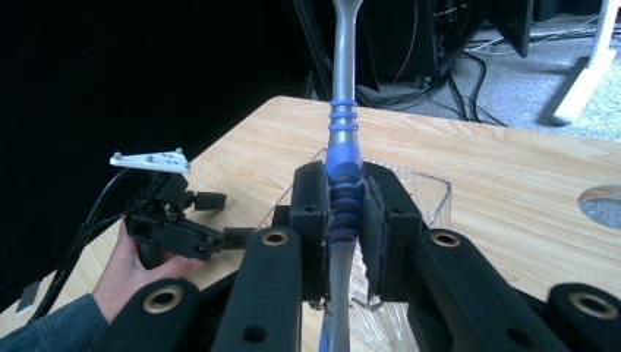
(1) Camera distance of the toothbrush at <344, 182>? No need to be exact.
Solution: 10 centimetres
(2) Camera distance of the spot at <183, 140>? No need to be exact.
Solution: 117 centimetres
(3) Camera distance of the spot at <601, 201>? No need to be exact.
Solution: 28 centimetres
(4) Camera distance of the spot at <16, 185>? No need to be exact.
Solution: 84 centimetres
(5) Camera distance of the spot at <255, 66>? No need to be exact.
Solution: 133 centimetres
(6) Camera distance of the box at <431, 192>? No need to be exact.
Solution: 20 centimetres
